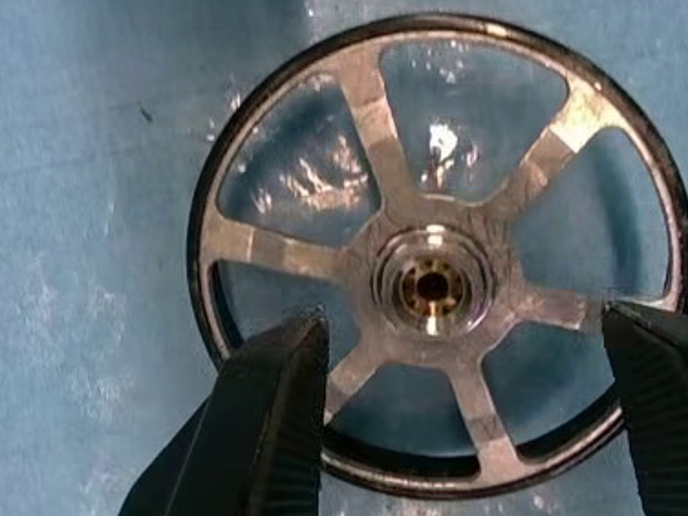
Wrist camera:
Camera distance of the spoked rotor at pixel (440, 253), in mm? 115
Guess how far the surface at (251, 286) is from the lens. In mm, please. 143
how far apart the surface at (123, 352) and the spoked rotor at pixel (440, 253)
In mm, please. 72
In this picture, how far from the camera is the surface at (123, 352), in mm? 150
